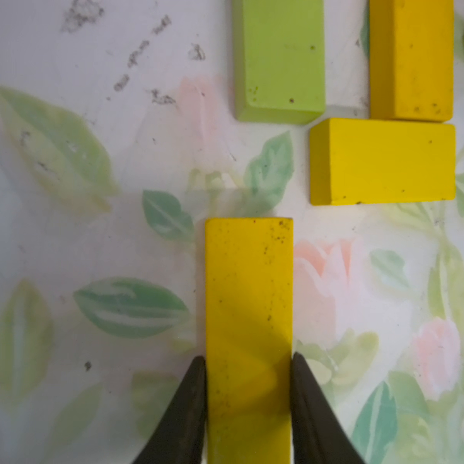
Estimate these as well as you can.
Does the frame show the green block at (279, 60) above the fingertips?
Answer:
yes
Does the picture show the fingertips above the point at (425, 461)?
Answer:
yes
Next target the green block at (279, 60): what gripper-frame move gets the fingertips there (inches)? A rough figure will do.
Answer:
right by 0 in, up by 4 in, forward by 2 in
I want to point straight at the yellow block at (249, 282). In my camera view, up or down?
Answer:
up
